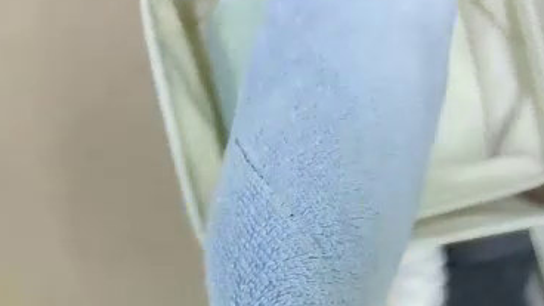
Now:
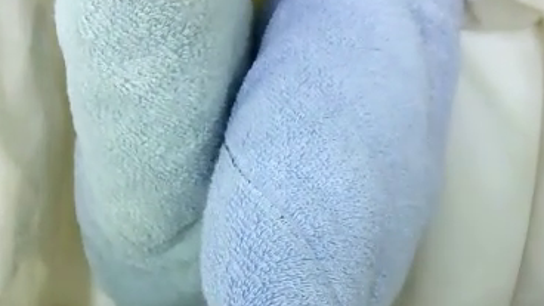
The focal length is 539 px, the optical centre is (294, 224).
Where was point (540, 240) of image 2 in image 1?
[484, 89]
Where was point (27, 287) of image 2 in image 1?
hidden
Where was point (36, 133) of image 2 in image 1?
[205, 113]
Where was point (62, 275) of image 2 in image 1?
hidden
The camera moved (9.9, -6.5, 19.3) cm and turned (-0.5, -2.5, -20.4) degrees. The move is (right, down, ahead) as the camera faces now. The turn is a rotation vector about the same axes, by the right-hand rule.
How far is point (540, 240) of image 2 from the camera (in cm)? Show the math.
Match in image 1: (484, 89)
Lens distortion: too large to triangulate
Estimated depth ≈ 26.6 cm
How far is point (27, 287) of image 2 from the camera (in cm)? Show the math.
Match in image 1: hidden, so can't triangulate
Estimated depth ≈ 22.9 cm
